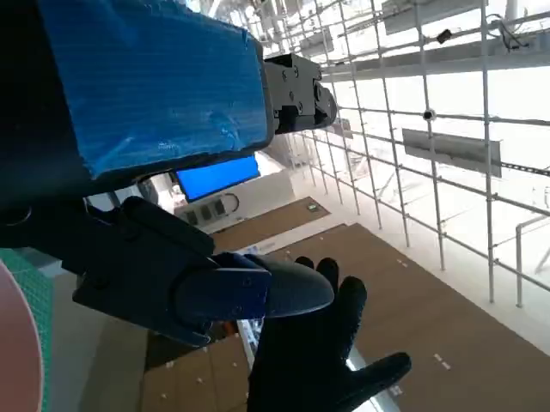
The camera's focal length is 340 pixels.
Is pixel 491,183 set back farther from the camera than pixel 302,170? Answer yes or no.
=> No
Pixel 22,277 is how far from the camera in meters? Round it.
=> 0.4
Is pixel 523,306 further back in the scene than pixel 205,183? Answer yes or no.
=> Yes
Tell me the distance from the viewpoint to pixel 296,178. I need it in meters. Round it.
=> 5.4
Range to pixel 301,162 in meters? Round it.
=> 5.4
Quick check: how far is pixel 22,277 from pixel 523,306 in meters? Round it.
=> 3.1
